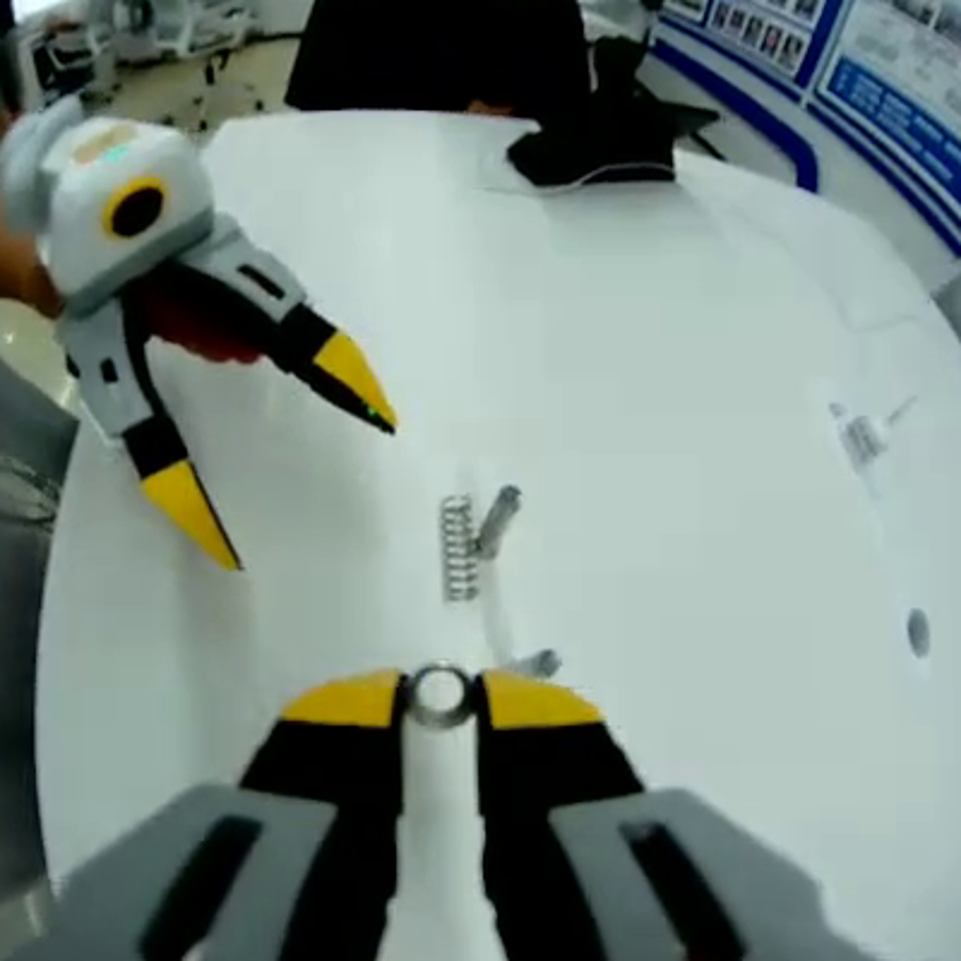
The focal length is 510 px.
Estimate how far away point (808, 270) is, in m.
0.484
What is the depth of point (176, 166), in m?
0.149
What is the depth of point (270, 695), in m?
0.203
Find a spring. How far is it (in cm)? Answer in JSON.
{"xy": [460, 551], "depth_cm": 25.2}
